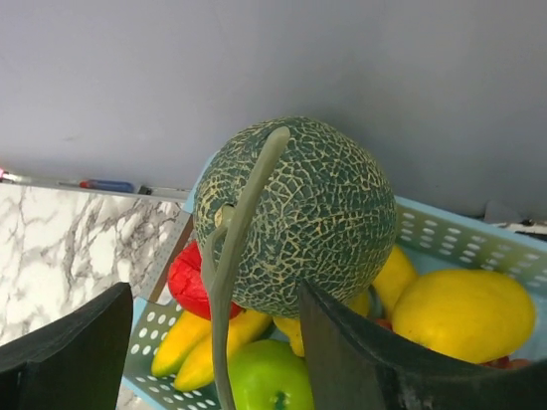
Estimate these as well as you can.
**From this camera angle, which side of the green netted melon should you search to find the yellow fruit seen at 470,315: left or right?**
right

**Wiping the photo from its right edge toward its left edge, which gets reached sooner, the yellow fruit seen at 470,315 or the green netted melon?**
the yellow fruit

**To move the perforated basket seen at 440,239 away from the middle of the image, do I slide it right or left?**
right

